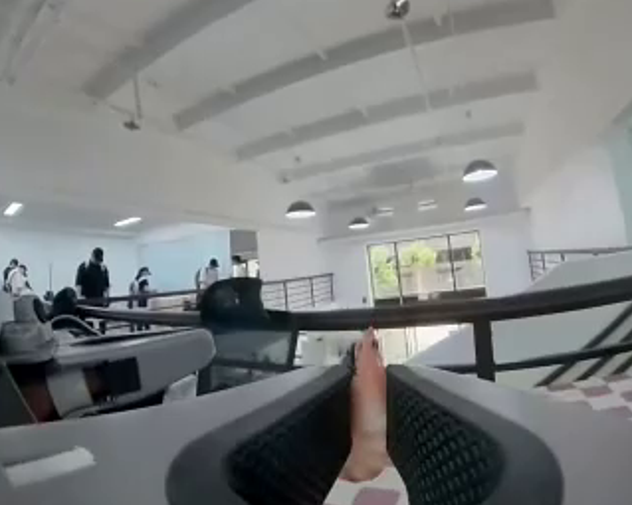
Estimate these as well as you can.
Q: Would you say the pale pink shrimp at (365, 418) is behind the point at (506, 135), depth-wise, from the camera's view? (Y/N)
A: N
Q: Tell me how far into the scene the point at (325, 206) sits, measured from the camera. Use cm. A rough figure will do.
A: 672
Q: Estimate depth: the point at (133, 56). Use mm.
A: 2719
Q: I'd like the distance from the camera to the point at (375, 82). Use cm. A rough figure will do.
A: 358
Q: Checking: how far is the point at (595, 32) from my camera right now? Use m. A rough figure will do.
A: 1.55
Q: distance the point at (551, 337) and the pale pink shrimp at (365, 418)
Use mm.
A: 2508
